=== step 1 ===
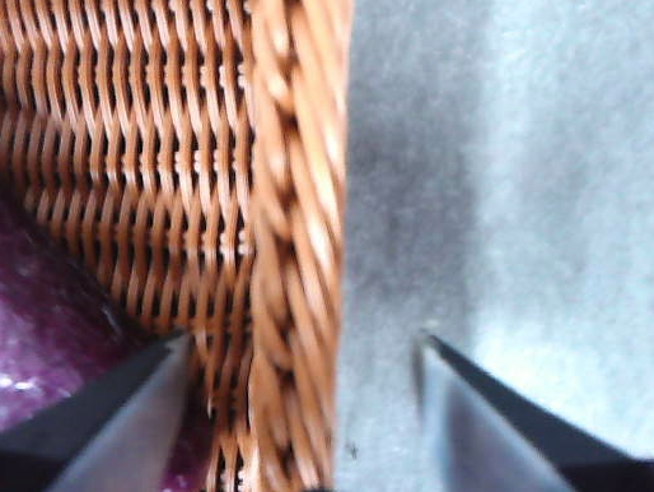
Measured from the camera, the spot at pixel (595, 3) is 5.1 inches away.
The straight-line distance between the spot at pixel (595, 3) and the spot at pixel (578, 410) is 3.8 inches.
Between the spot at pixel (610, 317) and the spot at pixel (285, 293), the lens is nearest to the spot at pixel (285, 293).
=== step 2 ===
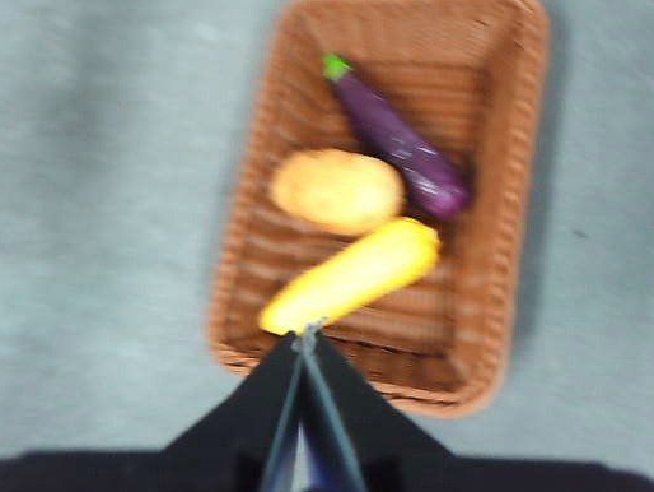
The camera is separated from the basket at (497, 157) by 15.4 inches.
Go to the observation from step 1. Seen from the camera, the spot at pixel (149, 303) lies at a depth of 5.6 inches.
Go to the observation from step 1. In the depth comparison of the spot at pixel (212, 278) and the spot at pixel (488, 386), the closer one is the spot at pixel (488, 386).
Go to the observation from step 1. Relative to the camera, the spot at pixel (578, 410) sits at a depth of 5.7 inches.
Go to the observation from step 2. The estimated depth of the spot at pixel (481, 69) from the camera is 17.5 inches.
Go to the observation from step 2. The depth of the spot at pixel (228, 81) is 19.7 inches.
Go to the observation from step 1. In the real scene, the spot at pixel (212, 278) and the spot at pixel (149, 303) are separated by 0.7 inches, point to point.
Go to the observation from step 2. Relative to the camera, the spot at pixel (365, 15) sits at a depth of 16.8 inches.
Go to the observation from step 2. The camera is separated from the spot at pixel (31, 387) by 18.6 inches.
